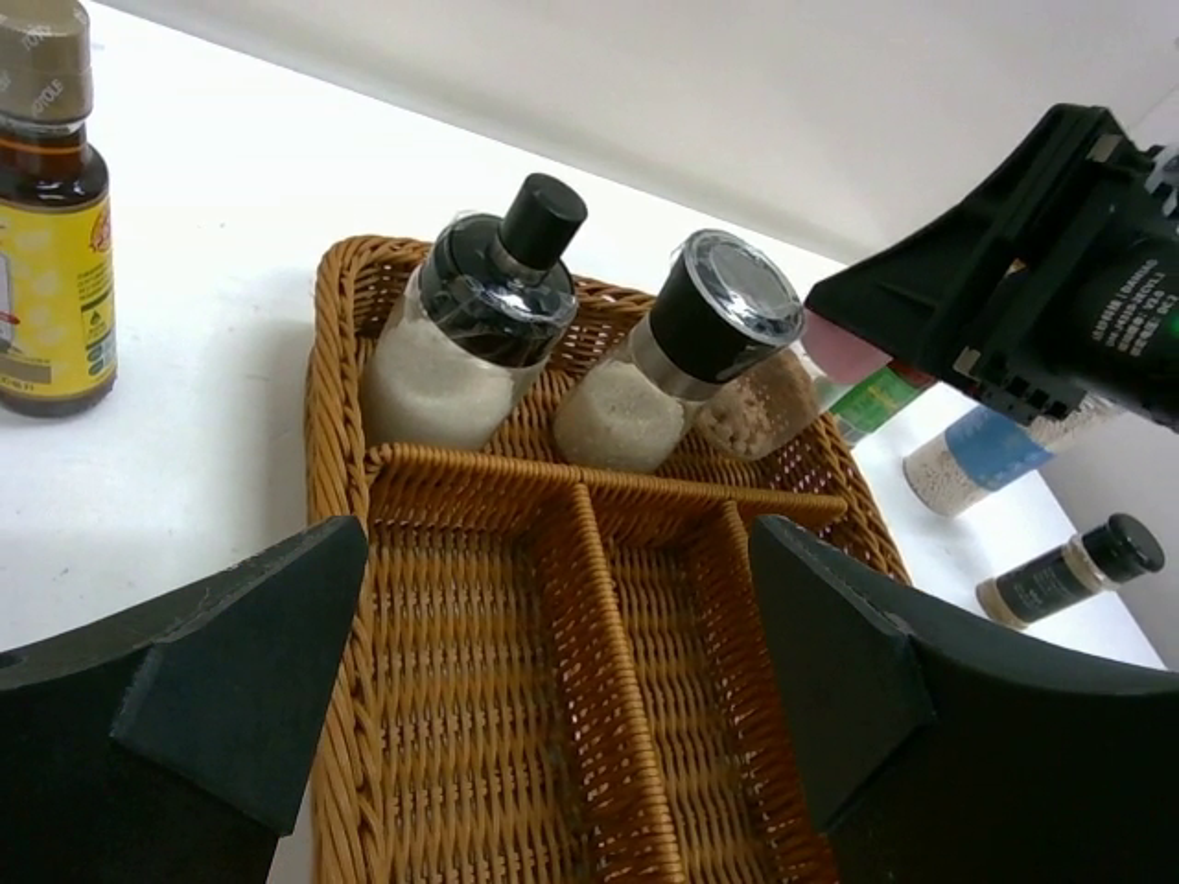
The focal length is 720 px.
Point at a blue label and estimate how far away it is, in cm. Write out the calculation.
Location: (992, 450)
Edges: (963, 419), (1021, 476)
Apparent size = √((1021 − 963)² + (476 − 419)²) = 81 px
Real size ≈ 5.5 cm
Depth = focal length × real size / apparent size = 720 × 5.5 / 81 = 48.9 cm
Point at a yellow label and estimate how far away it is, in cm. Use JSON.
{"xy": [56, 253], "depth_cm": 21.8}
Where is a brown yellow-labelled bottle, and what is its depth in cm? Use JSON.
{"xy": [56, 183], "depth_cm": 20.4}
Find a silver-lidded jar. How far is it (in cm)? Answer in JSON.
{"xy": [726, 312], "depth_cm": 28.5}
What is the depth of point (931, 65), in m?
0.604
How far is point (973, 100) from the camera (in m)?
0.642
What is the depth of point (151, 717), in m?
0.076
